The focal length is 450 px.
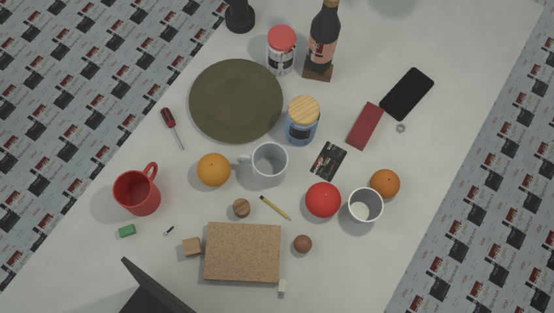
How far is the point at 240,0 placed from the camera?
1.02m

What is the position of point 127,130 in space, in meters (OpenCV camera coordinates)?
(-0.639, -0.113, 1.934)

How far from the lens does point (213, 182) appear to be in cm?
96.2

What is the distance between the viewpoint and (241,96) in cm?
108.1

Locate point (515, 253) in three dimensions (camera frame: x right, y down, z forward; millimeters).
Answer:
(951, 386, 1806)

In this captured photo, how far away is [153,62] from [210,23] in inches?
12.86

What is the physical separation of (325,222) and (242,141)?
259mm

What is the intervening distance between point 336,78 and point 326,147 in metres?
0.18

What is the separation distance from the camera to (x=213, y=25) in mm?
2117

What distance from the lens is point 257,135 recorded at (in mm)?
1036

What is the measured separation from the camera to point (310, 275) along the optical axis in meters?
0.95

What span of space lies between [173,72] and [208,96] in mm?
1026

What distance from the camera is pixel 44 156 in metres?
1.89

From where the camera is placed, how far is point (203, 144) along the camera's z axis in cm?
104.2

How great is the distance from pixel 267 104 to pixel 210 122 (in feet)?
0.47

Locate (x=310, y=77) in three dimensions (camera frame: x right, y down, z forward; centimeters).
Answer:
(8.1, -19.2, 109.5)

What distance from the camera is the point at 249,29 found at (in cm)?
113.4

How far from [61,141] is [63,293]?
1.14m

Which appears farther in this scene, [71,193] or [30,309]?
[71,193]

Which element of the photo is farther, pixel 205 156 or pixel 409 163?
pixel 409 163

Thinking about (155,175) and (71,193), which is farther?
(71,193)
